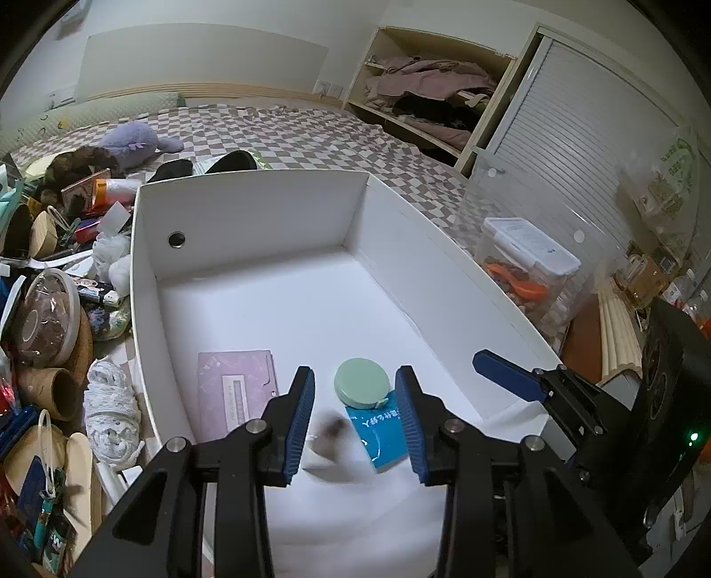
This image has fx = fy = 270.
distance from camera to the white box: 23 cm
distance from camera to the round green compact: 23 cm
distance from camera to the small brown-capped bottle: 20 cm
distance from camera to the pink packet: 20 cm
distance from camera to the orange scoop: 31 cm
distance from camera to the blue sachet: 20 cm
